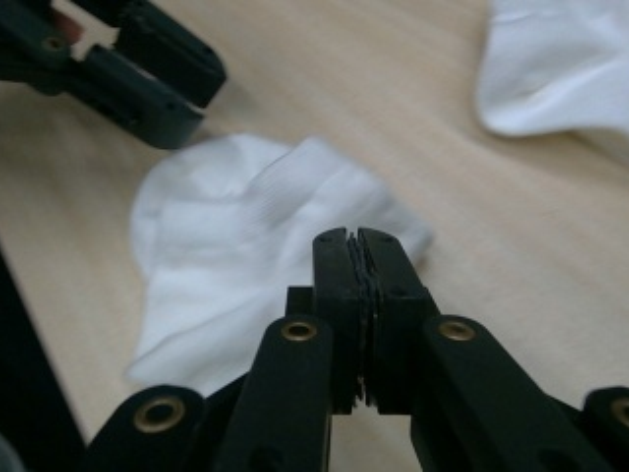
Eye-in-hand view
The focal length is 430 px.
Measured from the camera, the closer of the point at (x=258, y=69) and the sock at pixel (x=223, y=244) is the sock at pixel (x=223, y=244).
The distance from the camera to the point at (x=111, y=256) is 0.161 metres.
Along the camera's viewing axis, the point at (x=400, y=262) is 0.082 metres out.
